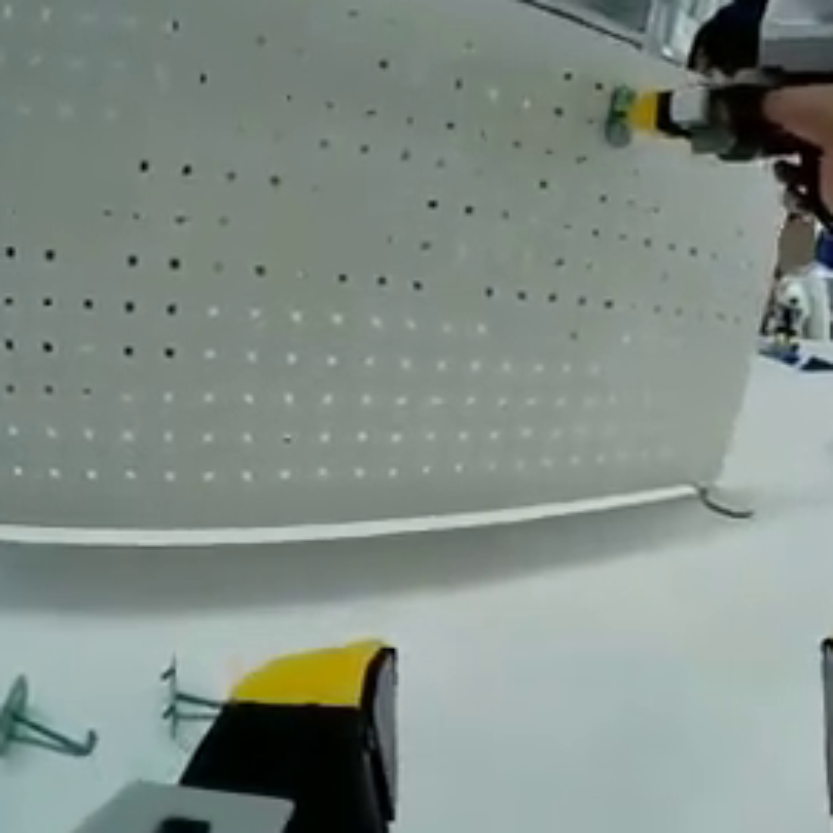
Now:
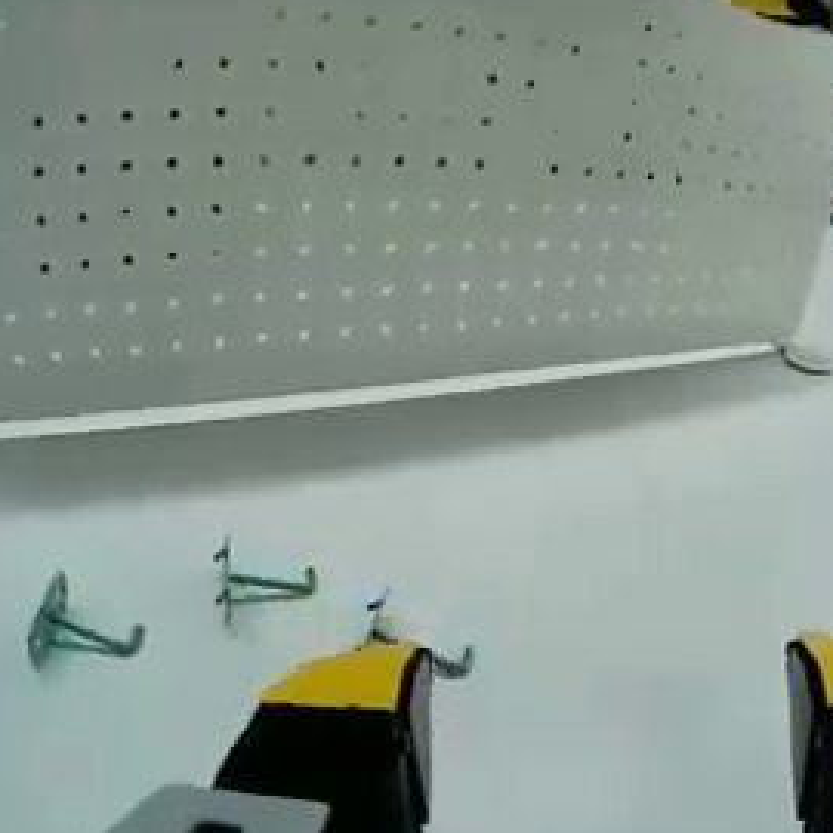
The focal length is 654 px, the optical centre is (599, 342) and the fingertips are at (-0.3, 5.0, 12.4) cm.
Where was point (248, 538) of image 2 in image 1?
[194, 660]
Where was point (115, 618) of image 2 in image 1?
[72, 721]
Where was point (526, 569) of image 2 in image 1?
[454, 700]
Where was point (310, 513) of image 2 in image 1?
[250, 639]
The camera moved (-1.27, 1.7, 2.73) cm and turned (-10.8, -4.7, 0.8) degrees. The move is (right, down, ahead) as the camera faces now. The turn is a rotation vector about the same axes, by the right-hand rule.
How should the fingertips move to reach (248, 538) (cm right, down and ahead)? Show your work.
Match in image 1: (194, 660)
Lens distortion: too large to triangulate
Depth by eye ~ 26.3 cm
Right of the camera ~ -16.3 cm
Down from the camera ~ 9.1 cm
From the fingertips = (right, down, depth) - fingertips = (-16.3, 9.1, 26.3) - (-0.3, 5.0, 12.4) = (-16.0, 4.1, 13.9) cm
Would closing now pinch that exact spot? no
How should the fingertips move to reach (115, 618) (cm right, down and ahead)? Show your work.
Match in image 1: (72, 721)
Lens distortion: too large to triangulate
Depth by eye ~ 19.4 cm
Right of the camera ~ -19.7 cm
Down from the camera ~ 11.2 cm
From the fingertips = (right, down, depth) - fingertips = (-19.7, 11.2, 19.4) - (-0.3, 5.0, 12.4) = (-19.4, 6.2, 7.0) cm
Would closing now pinch that exact spot? no
